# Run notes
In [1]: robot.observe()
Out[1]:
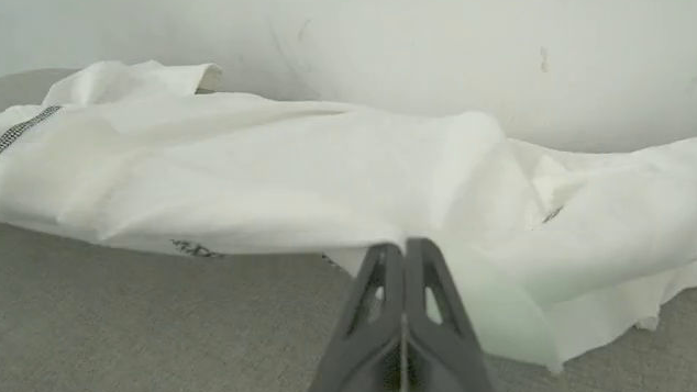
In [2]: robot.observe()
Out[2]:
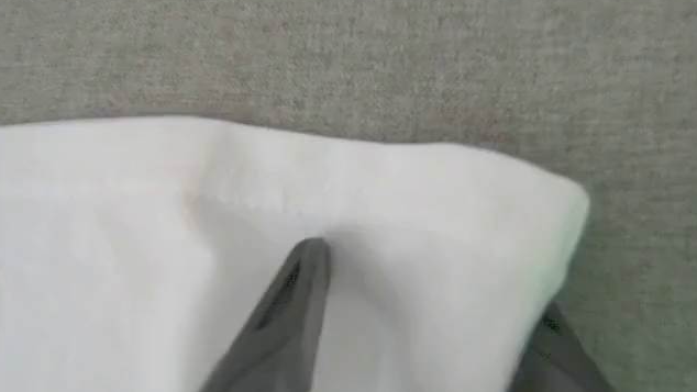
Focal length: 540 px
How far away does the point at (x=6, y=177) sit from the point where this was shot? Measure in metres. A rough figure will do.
0.15 m
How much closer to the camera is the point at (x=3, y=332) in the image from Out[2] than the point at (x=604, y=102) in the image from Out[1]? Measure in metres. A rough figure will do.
0.24 m
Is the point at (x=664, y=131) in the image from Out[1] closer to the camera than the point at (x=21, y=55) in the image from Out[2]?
No
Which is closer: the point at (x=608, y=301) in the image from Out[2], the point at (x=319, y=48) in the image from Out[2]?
The point at (x=608, y=301) in the image from Out[2]
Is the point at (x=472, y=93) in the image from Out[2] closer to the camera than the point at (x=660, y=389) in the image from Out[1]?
Yes
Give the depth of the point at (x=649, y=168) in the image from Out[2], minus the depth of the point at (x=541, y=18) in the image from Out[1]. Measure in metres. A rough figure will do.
-0.28 m
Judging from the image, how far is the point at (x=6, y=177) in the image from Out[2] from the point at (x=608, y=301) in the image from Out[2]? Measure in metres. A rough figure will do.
0.15 m
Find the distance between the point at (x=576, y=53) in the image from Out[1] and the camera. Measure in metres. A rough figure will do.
0.37 m
